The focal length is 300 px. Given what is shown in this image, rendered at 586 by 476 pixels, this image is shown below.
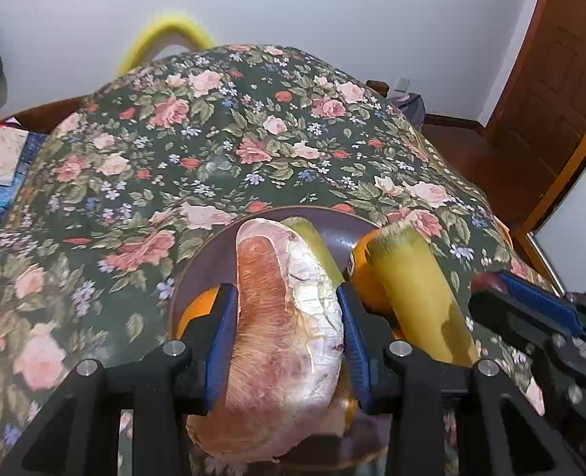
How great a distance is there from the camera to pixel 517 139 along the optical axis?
1546mm

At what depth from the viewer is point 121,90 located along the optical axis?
0.403 m

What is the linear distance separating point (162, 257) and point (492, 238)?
33.2 cm

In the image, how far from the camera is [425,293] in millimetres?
148

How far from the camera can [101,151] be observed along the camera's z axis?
0.338 metres

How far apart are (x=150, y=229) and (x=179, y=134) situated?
180 millimetres

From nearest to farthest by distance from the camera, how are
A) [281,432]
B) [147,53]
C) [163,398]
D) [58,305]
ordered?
[163,398] < [281,432] < [58,305] < [147,53]

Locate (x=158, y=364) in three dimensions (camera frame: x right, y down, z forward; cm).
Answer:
(-3.6, 3.5, 7.2)

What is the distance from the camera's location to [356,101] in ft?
1.604

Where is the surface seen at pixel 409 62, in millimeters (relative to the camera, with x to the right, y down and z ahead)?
(658, -967, 1384)

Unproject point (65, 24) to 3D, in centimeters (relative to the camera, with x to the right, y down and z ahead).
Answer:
(-95.1, -85.9, 72.9)

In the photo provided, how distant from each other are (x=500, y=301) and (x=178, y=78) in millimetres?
499

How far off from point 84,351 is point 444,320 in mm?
219

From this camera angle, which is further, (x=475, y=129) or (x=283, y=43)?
(x=475, y=129)

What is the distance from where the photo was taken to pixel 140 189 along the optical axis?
1.019ft

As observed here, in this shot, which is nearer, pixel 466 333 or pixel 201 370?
pixel 201 370

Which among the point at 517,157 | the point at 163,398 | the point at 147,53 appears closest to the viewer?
the point at 163,398

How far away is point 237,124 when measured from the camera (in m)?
0.390

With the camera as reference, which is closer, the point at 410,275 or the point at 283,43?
the point at 410,275

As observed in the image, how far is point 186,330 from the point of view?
0.090 meters

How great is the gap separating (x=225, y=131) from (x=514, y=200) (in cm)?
178.0

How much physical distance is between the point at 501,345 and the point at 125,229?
14.35 inches

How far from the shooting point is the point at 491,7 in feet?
3.621
